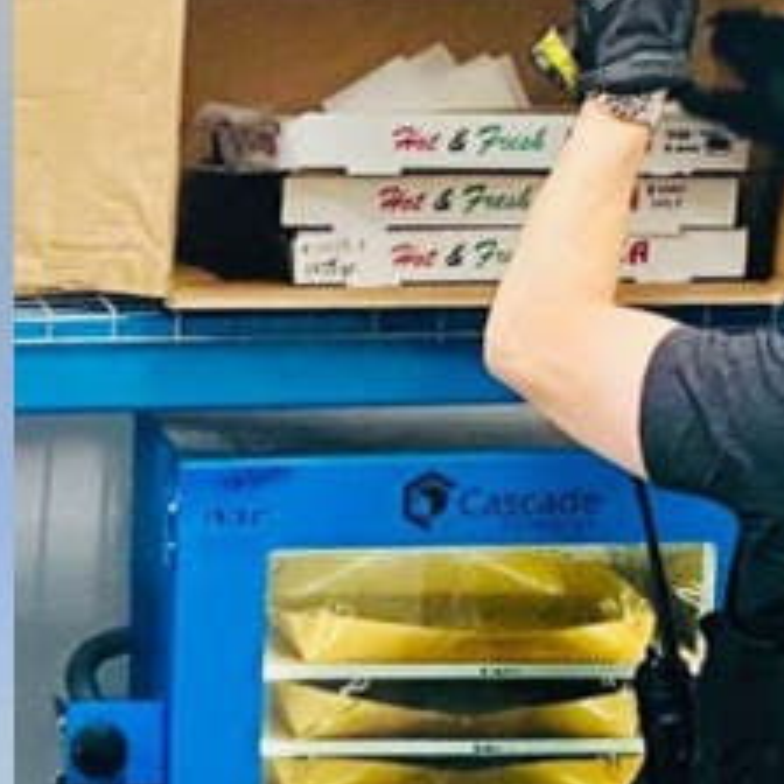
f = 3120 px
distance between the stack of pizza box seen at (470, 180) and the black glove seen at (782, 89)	0.9 feet
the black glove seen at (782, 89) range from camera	8.7 feet
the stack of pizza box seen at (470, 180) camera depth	8.6 feet
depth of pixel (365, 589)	9.0 feet
